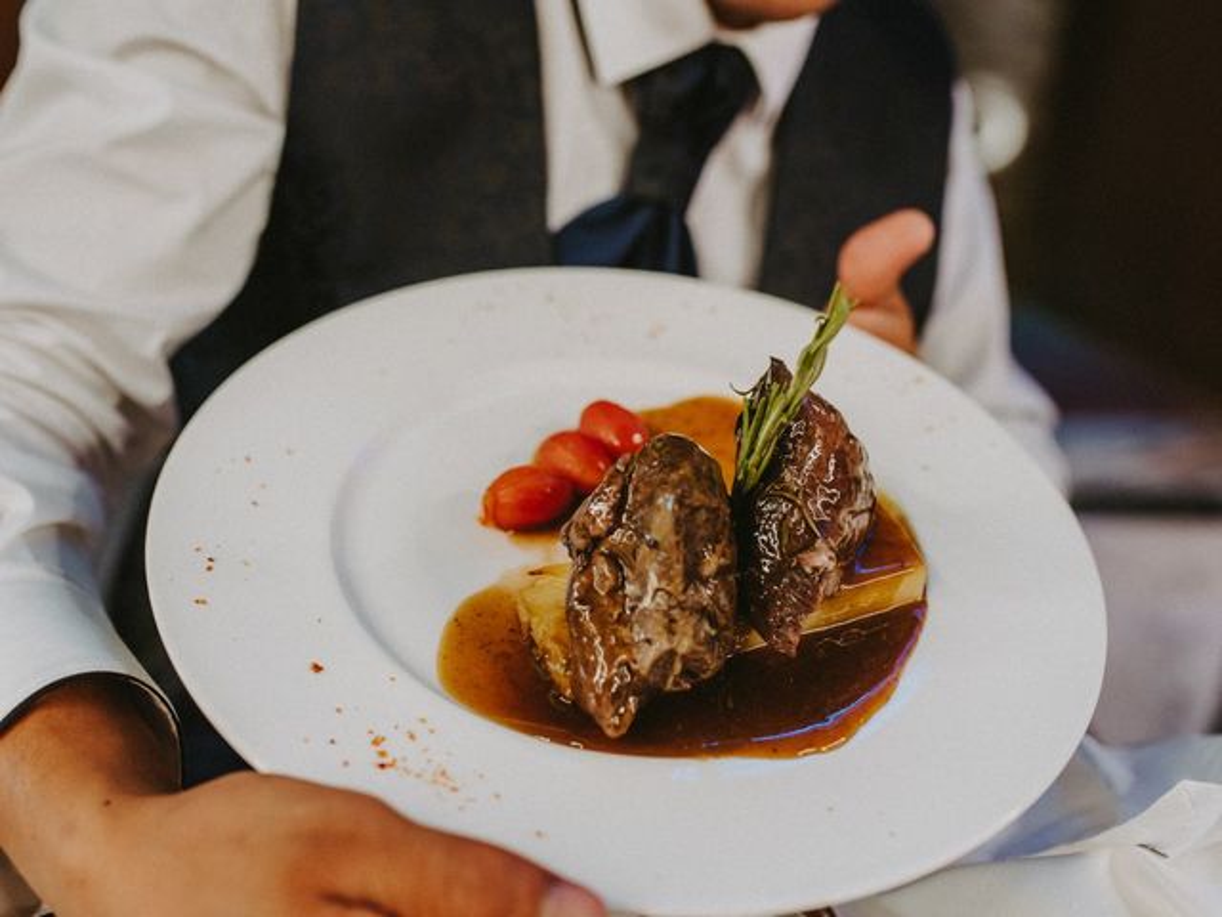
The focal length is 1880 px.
Which thing is bigger actually, the halved cherry tomato located at x=526, y=499 or the green herb garnish located at x=783, y=396? The green herb garnish wins.
how long is the second meat piece located at x=650, y=579 actually, not in the image My estimate is 8.6 cm.
For my lab report, what is the width of the green herb garnish located at x=783, y=396? About 1.5 cm across.
Before I do anything, I need to know how wide the second meat piece located at x=650, y=579 is. Somewhere near 4.7 cm.
The second meat piece located at x=650, y=579 is how far from the halved cherry tomato located at x=526, y=499? About 8.4 cm.
Planning a pinch grasp on the plated food located at x=695, y=575: how wide is it? Just about 14.2 cm.
I'd like the distance from the camera to the plated food located at x=695, y=575. Close to 54.2 cm.
What's the halved cherry tomato located at x=526, y=499's width? 2.1 cm
